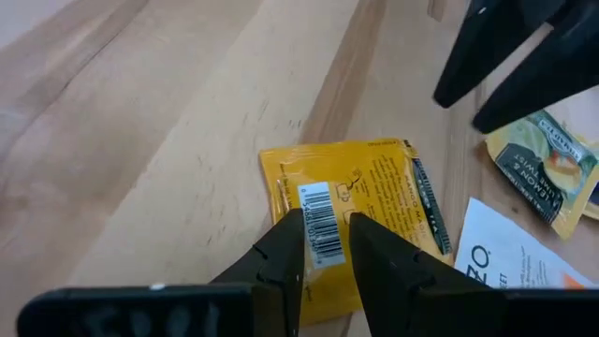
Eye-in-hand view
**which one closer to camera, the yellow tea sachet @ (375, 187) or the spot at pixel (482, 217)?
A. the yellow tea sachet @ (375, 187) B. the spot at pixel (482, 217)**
A.

